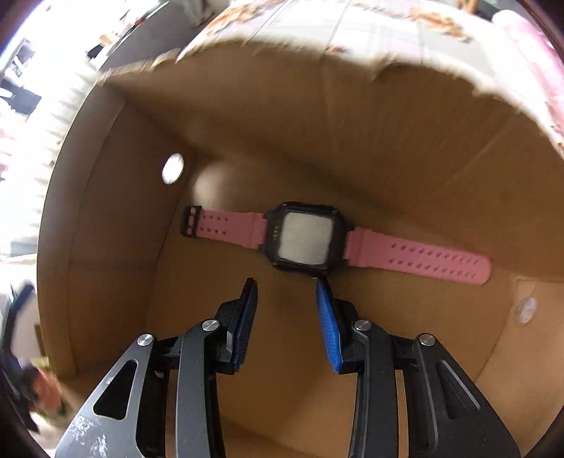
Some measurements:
how far is the spot at x=343, y=207 from the spot at x=332, y=409 in real life
Round it.

6 in.

What depth would a depth sensor at the camera report for the spot at x=337, y=403? Round it.

4 in.

Tell me the distance from the viewpoint to the spot at x=333, y=335. Round it.

3 in.

Which one's further back, the spot at x=236, y=397 or the spot at x=241, y=329?

The spot at x=236, y=397.

Tell me the distance from the viewpoint to the spot at x=332, y=409. Round it.

4 in.

How much is the distance from the spot at x=333, y=335 to the spot at x=337, y=403? Round it.

4 in.

The spot at x=343, y=207 is how far from the camera? Round it.

5 in.

